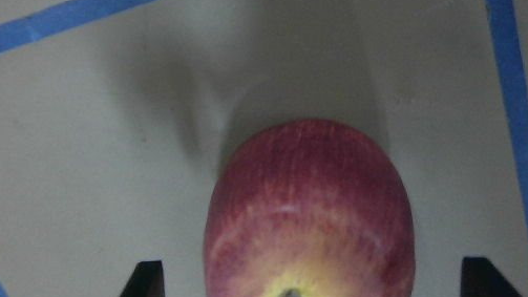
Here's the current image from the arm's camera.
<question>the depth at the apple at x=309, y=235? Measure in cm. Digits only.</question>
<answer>13.7</answer>
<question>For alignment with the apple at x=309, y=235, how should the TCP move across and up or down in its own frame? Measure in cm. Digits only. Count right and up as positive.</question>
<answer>-0.2, 2.1</answer>
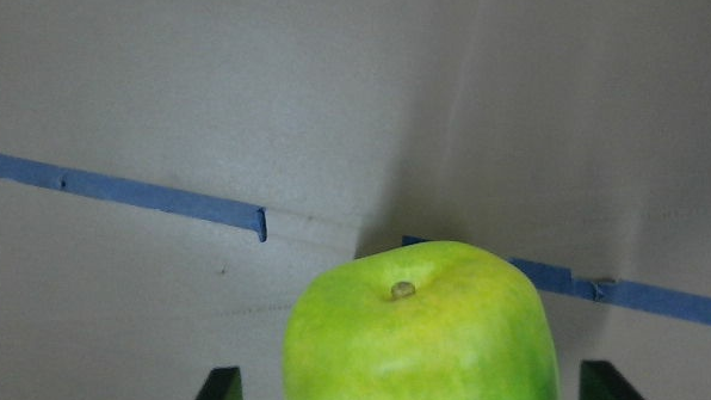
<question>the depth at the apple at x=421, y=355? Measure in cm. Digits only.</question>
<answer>13.3</answer>
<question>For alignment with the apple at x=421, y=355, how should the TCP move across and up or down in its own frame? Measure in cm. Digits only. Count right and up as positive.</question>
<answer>0.2, 1.8</answer>
